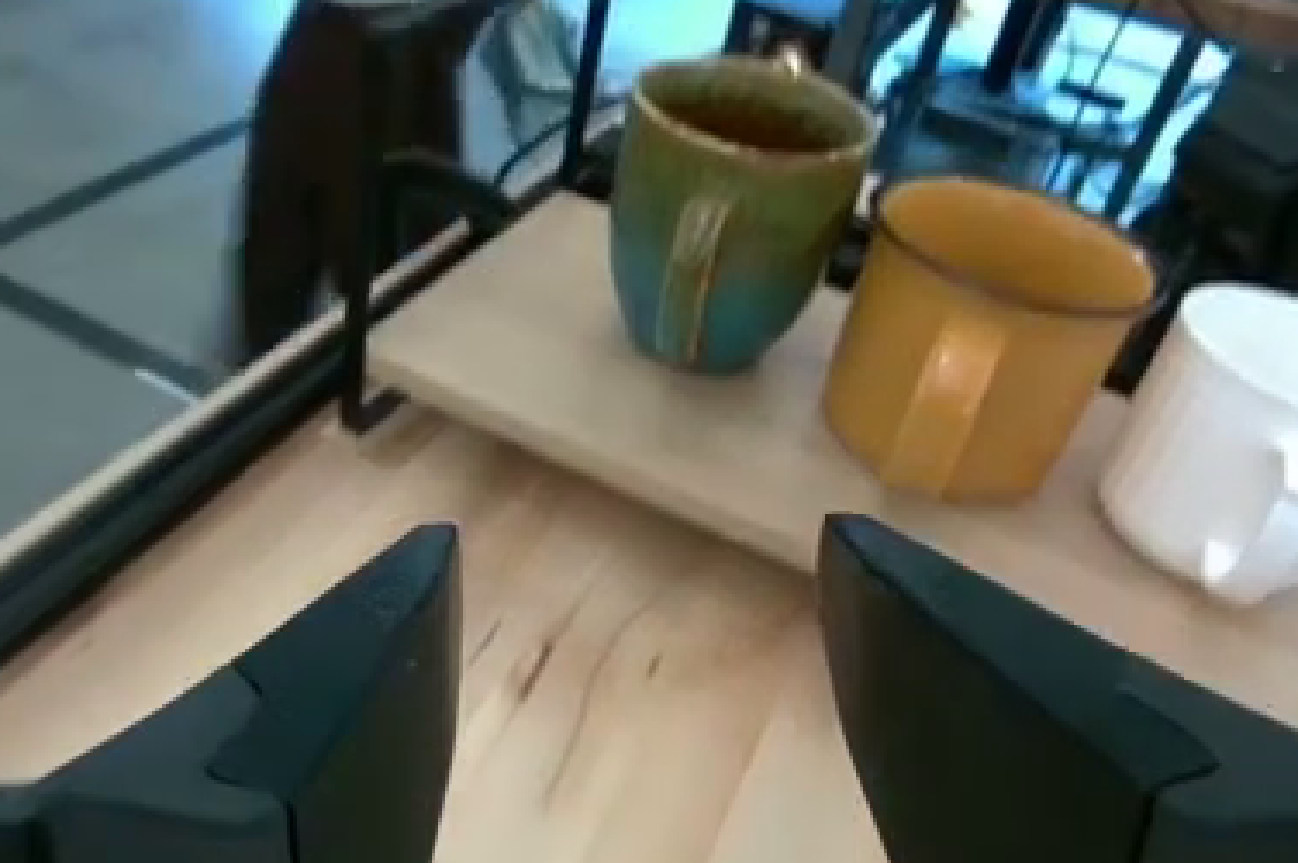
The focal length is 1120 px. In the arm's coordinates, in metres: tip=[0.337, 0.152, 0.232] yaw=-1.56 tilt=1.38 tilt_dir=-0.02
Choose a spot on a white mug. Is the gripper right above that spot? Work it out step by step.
White mug: pixel (1285, 412)
Going straight down, the gripper lands: below the picture
Gap right in the picture ≈ 0.251 m
Gap up in the picture ≈ 0.221 m
Picture right, in the arm's axes = (cos(yaw), sin(yaw)) = (cos(-1.56), sin(-1.56)) = (0.011, -1.000)
Picture up, in the arm's axes = (-sin(yaw), cos(yaw)) = (1.000, 0.011)
Move = gap right × picture right + gap up × picture up = 0.251 × (0.011, -1.000) + 0.221 × (1.000, 0.011) = (0.224, -0.249) m
New position = tip + move = (0.337, 0.152) + (0.224, -0.249) = (0.561, -0.097) m
Length of the move = √(0.224² + (-0.249)²) = 0.335 m
Lined up (within 0.02 m)? 0.335 ≥ 0.02, so no
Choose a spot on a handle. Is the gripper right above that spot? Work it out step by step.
Handle: pixel (1247, 567)
Going straight down, the gripper lands: below the picture
Gap right in the picture ≈ 0.252 m
Gap up in the picture ≈ 0.202 m
Picture right, in the arm's axes = (cos(yaw), sin(yaw)) = (cos(-1.56), sin(-1.56)) = (0.011, -1.000)
Picture up, in the arm's axes = (-sin(yaw), cos(yaw)) = (1.000, 0.011)
Move = gap right × picture right + gap up × picture up = 0.252 × (0.011, -1.000) + 0.202 × (1.000, 0.011) = (0.205, -0.250) m
New position = tip + move = (0.337, 0.152) + (0.205, -0.250) = (0.542, -0.098) m
Length of the move = √(0.205² + (-0.250)²) = 0.323 m
Lined up (within 0.02 m)? 0.323 ≥ 0.02, so no
